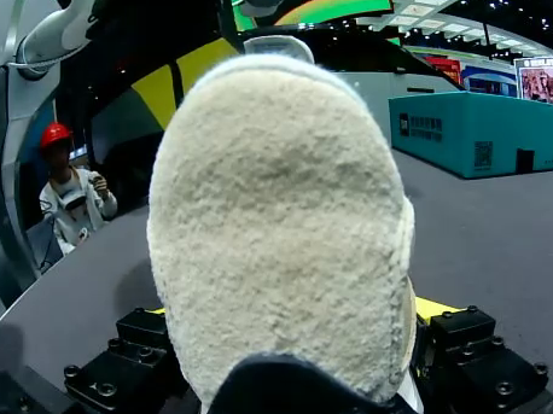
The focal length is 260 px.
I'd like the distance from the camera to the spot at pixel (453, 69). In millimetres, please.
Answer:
The camera is 4447 millimetres from the spot at pixel (453, 69).
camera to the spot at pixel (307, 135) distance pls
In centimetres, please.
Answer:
4.9 centimetres or so.
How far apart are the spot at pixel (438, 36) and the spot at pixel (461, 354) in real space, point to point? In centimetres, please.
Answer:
About 702.7 centimetres.
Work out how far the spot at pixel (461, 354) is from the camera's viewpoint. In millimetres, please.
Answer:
51 millimetres from the camera.
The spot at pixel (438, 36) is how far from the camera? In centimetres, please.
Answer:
Close to 423.8 centimetres.
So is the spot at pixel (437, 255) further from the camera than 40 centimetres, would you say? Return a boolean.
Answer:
False
